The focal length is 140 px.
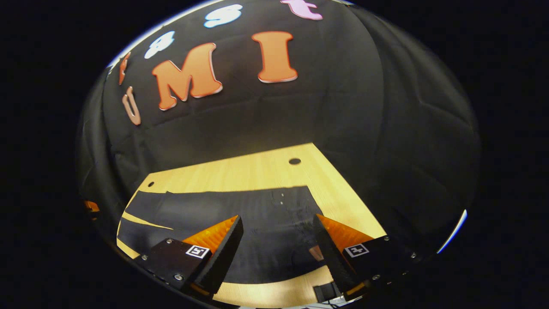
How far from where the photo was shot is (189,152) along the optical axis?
0.648m

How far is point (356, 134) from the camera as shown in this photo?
61.2cm

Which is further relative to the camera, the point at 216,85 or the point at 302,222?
the point at 216,85

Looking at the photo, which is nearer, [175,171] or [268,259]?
[268,259]

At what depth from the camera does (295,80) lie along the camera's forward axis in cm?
47.3

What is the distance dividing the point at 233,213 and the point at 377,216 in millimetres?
916

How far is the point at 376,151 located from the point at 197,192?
0.886 m

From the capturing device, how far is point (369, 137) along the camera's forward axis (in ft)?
1.927

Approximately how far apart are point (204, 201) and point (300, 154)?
0.476m

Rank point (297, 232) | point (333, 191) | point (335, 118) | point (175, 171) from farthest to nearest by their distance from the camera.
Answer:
point (175, 171) → point (335, 118) → point (333, 191) → point (297, 232)

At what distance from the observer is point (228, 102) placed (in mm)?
512

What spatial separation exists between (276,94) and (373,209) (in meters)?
0.982

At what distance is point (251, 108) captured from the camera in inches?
21.38

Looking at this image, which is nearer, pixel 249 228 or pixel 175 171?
pixel 249 228

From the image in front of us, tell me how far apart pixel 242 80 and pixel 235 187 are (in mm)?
479

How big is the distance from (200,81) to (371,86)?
768 millimetres

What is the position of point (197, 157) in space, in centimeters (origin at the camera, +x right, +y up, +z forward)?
(-43.1, 0.5, 67.5)

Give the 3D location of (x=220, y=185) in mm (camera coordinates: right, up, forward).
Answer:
(-224, -125, 521)

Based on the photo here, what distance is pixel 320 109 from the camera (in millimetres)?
570

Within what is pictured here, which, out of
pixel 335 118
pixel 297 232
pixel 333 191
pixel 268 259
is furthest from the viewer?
pixel 335 118

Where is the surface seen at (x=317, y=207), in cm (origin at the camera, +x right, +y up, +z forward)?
(12.2, -16.2, 36.3)

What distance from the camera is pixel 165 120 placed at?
50.6 centimetres

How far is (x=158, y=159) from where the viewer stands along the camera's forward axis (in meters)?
0.648
